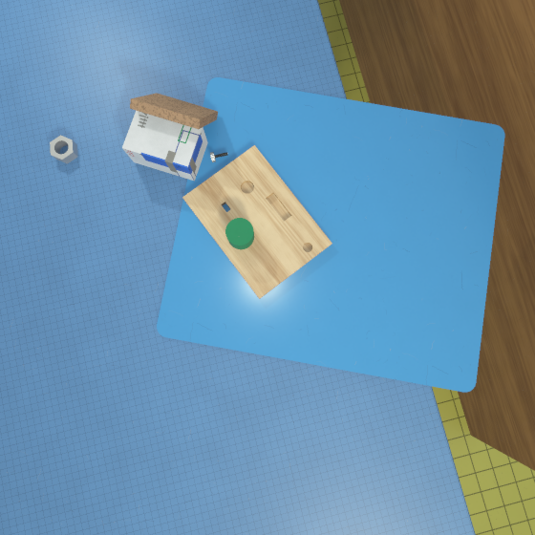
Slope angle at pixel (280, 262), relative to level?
About 0 deg.
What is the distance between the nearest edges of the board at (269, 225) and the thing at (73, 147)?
About 6.7 inches.
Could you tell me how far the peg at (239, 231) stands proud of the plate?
About 1.3 inches.
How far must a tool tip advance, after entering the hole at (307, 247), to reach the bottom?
About 0.3 inches.
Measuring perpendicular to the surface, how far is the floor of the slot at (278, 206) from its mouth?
About 0.3 inches.
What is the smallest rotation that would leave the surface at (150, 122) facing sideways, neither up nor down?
About 90 deg.
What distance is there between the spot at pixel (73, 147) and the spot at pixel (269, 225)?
About 12.0 inches.
